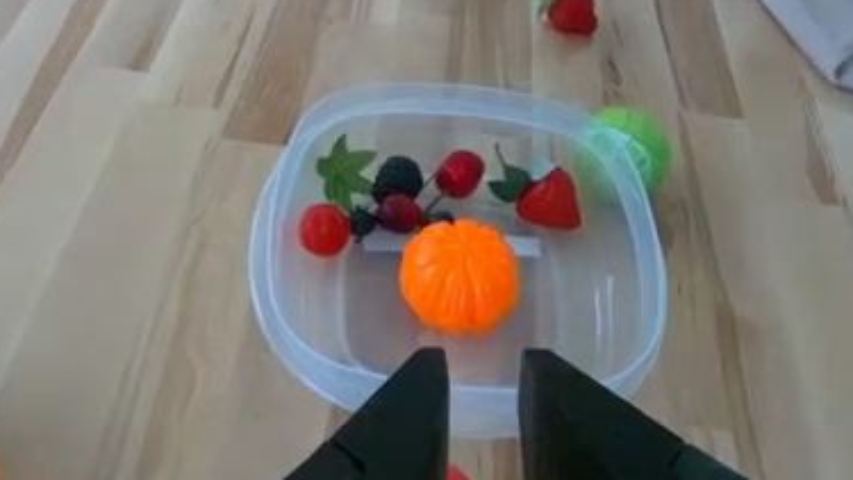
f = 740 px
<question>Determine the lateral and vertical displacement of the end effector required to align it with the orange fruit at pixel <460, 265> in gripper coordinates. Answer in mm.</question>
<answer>right by 2 mm, down by 53 mm</answer>
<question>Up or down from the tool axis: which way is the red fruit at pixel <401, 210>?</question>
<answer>down</answer>
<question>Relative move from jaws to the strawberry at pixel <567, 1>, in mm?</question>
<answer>right by 76 mm, up by 51 mm, forward by 396 mm</answer>
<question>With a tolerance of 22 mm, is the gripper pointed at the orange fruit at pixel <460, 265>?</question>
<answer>no</answer>
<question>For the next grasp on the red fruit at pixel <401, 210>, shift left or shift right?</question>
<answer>left</answer>
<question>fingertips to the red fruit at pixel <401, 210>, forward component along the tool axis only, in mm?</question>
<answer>244 mm</answer>
